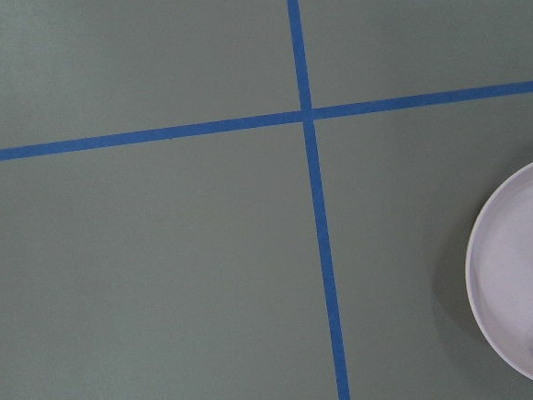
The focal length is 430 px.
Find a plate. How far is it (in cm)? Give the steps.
Location: (517, 276)
Edges: (514, 174), (514, 368)
Size in the image = 368 - 174 = 194 px
True size: about 16.1 cm
Distance from the camera = focal length * true size / size in the image = 430 * 16.1 / 194 = 35.7 cm
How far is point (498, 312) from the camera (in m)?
0.37
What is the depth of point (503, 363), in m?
0.38
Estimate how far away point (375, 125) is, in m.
0.38
